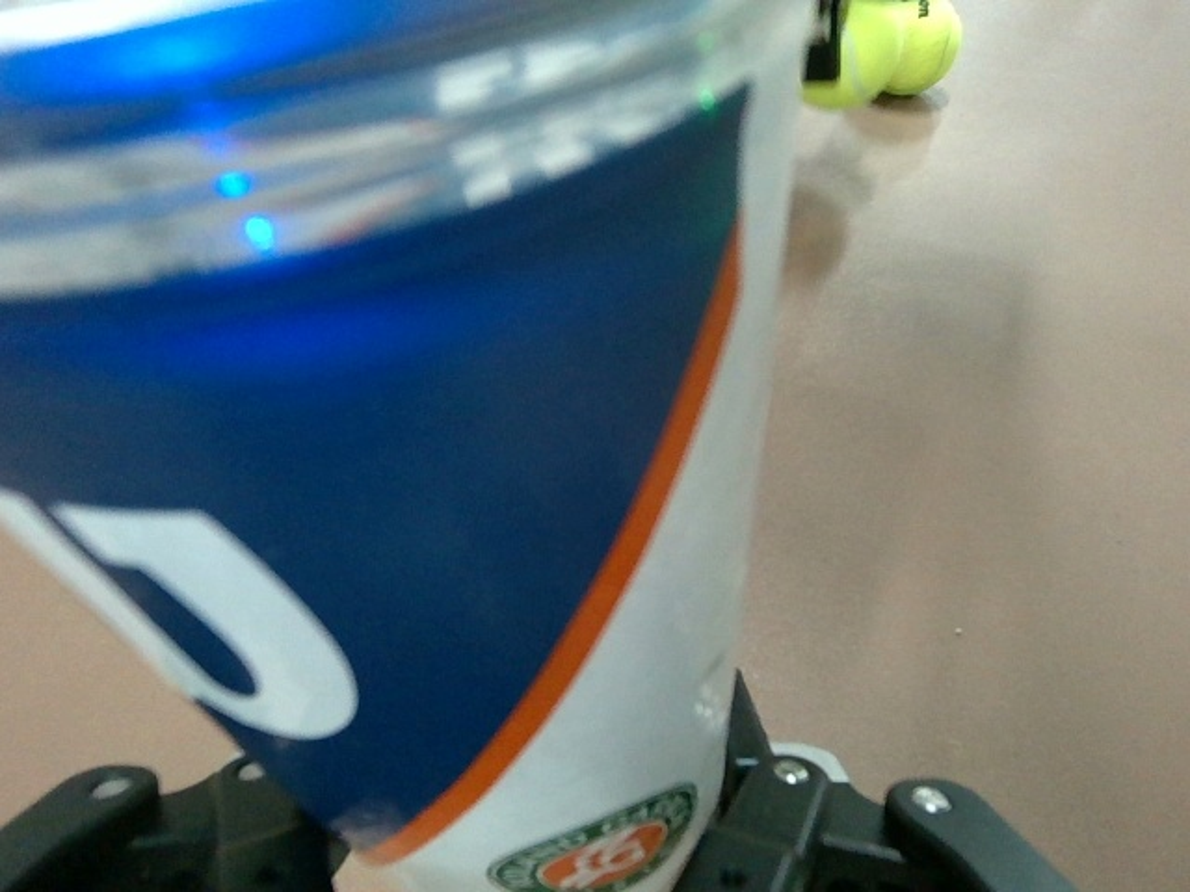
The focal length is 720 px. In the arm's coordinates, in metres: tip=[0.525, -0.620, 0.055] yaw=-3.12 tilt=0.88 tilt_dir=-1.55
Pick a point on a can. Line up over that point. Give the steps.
Can: at (391, 292)
Going straight down, the gripper lands at: (566, 807)
Offset right in the picture ≈ -0.003 m
Offset up in the picture ≈ -0.033 m, after correcting for the viewing angle (in raw pixels, the point is above the landing spot)
Picture right, in the arm's axes = (cos(yaw), sin(yaw)) = (cos(-3.12), sin(-3.12)) = (-1.000, -0.022)
Picture up, in the arm's axes = (-sin(yaw), cos(yaw)) = (0.022, -1.000)
Move = offset right * picture right + offset up * picture up = -0.003 * (-1.000, -0.022) + (-0.033) * (0.022, -1.000) = (0.002, 0.033) m
Goal = tip + move = (0.525, -0.620) + (0.002, 0.033) = (0.527, -0.587) m
Length of the move = sqrt(0.002^2 + 0.033^2) = 0.033 m
Lined up before moving (within 0.02 m)? 0.033 >= 0.02, so no
